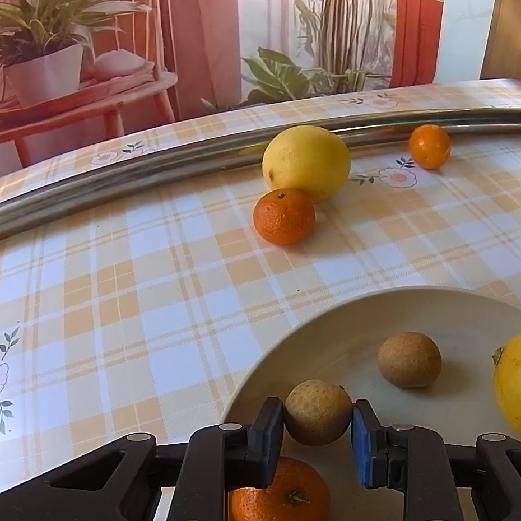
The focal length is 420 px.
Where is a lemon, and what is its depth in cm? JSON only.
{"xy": [306, 162], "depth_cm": 25.5}
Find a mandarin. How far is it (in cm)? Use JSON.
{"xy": [279, 496], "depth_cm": 12.8}
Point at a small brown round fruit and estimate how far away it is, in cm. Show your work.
Location: (316, 412)
Opposite edges: (307, 445), (325, 381)
Apparent size = sqrt((325 - 307)**2 + (445 - 381)**2) = 66 px
Actual size ~ 2.2 cm
Distance = focal length * actual size / apparent size = 420 * 2.2 / 66 = 14.0 cm
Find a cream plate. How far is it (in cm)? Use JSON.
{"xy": [433, 306], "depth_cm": 20.0}
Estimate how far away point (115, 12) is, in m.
0.483
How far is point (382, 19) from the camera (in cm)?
62.3
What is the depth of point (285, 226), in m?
0.244
